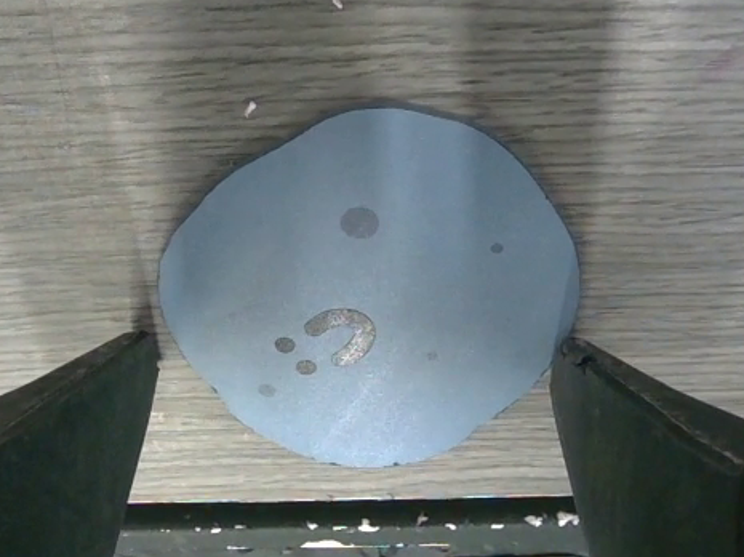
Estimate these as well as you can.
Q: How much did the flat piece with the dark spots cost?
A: Can't tell from the photo.
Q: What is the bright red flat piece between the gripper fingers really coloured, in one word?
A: Blue
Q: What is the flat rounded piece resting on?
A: It is lying on a wood-grain surface.
Q: Measure how far the light-blue coaster at (372, 284) is from the gripper's fingertips. In inches, please. Answer in JSON.
A: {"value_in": 0.8}
